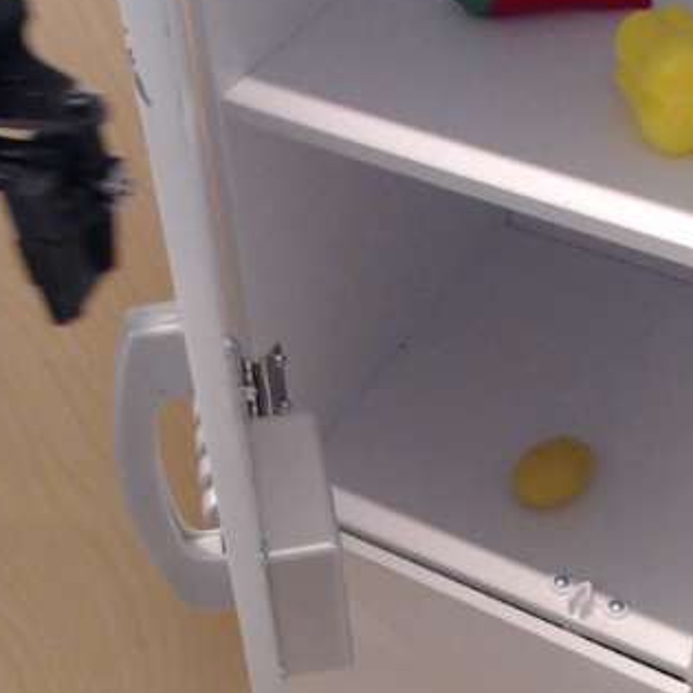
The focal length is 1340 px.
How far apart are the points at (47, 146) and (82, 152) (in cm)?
1.0
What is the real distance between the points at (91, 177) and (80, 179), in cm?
0.3
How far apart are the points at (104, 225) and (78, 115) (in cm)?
5.0
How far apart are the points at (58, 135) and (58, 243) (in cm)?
2.7
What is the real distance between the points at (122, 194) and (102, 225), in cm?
2.7
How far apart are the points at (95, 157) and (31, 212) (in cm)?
2.2
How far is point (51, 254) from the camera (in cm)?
34.5
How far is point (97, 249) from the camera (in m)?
0.37
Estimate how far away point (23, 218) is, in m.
0.34
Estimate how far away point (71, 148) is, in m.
0.33
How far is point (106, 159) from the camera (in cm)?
33.7
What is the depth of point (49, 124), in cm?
31.9
